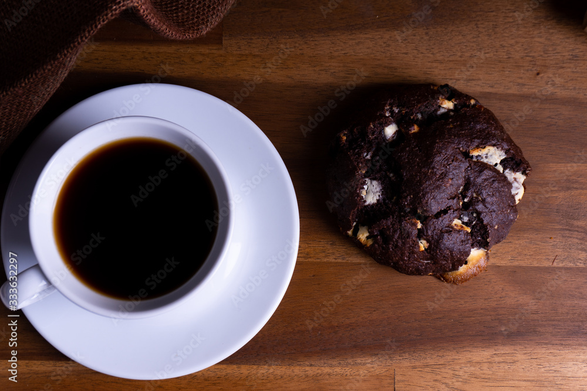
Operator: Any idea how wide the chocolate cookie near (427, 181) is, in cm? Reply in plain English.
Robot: The chocolate cookie near (427, 181) has a width of 8.6 cm.
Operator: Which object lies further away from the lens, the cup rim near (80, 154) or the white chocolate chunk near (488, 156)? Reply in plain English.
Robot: Between the cup rim near (80, 154) and the white chocolate chunk near (488, 156), the object deeper in the scene is the white chocolate chunk.
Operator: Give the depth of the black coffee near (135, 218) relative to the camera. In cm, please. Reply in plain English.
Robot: The camera is separated from the black coffee near (135, 218) by 24.0 cm.
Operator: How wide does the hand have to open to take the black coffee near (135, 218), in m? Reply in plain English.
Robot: Side to side, the width of the black coffee near (135, 218) is about 0.068 m.
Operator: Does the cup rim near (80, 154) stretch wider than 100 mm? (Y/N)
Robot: N
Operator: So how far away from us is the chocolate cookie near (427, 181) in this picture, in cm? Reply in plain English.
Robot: The distance between the lens and the chocolate cookie near (427, 181) is 25.4 cm.
